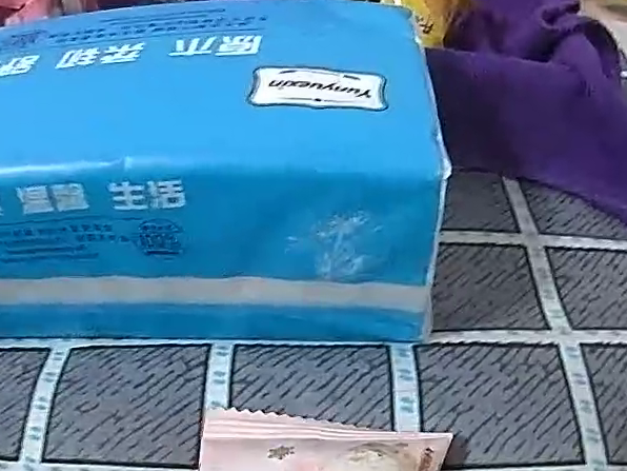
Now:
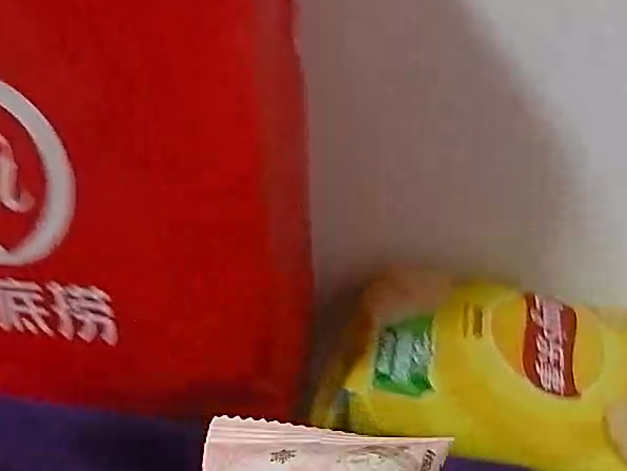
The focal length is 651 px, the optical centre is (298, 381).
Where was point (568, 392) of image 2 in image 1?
out of view
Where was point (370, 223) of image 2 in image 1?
out of view
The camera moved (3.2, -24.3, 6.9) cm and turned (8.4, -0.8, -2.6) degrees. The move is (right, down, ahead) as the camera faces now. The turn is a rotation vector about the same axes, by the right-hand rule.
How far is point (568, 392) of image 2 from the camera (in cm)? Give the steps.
In image 1: out of view, so can't triangulate
Depth ≈ 28.4 cm
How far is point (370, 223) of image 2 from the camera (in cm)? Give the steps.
In image 1: out of view, so can't triangulate
Depth ≈ 33.1 cm
